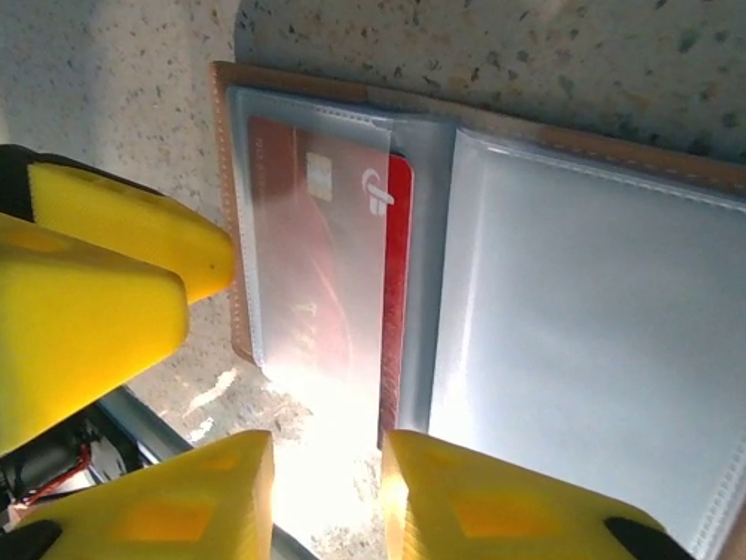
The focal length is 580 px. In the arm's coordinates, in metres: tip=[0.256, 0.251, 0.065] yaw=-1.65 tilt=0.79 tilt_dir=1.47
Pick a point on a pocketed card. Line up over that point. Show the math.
Pocketed card: at (399, 266)
Spot straight below the gripper: (483, 340)
Error right in the image ~ -0.022 m
Error up in the image ~ 0.009 m
Image right, in the arm's axes = (cos(yaw), sin(yaw)) = (cos(-1.65), sin(-1.65)) = (-0.079, -0.997)
Image up, in the arm's axes = (-sin(yaw), cos(yaw)) = (0.997, -0.079)
Move = error right * image right + error up * image up = -0.022 * (-0.079, -0.997) + 0.009 * (0.997, -0.079) = (0.011, 0.021) m
Goal = tip + move = (0.256, 0.251) + (0.011, 0.021) = (0.267, 0.272) m
Distance to move = sqrt(0.011**2 + 0.021**2) = 0.024 m
Lined up before the move (within 0.02 m)? 0.024 >= 0.02, so no
